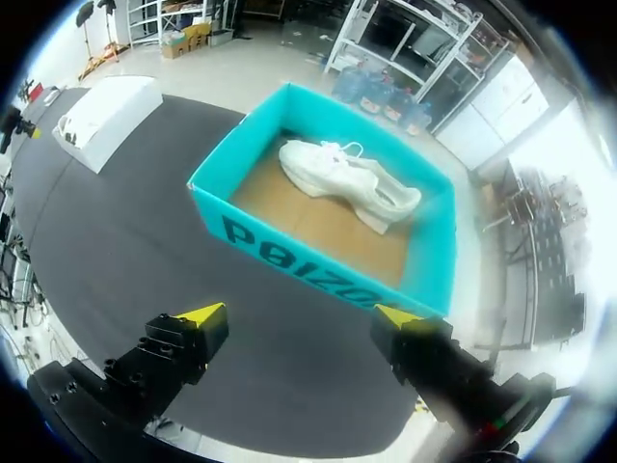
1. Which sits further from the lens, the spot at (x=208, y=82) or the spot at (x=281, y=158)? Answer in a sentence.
When the spot at (x=281, y=158) and the spot at (x=208, y=82) are compared by camera distance, the farther is the spot at (x=208, y=82).
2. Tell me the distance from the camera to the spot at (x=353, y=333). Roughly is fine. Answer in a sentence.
From where the picture was taken, the spot at (x=353, y=333) is about 352 millimetres away.
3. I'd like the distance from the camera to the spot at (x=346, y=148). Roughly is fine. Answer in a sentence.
Judging by eye, the spot at (x=346, y=148) is 395 millimetres from the camera.
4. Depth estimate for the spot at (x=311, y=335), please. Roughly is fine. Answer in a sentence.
Judging by eye, the spot at (x=311, y=335) is 334 millimetres from the camera.
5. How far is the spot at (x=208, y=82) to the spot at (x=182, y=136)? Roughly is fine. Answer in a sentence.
The distance of the spot at (x=208, y=82) from the spot at (x=182, y=136) is about 1855 millimetres.
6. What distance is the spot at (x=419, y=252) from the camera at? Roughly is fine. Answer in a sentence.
From the viewpoint of this photo, the spot at (x=419, y=252) is 378 millimetres away.
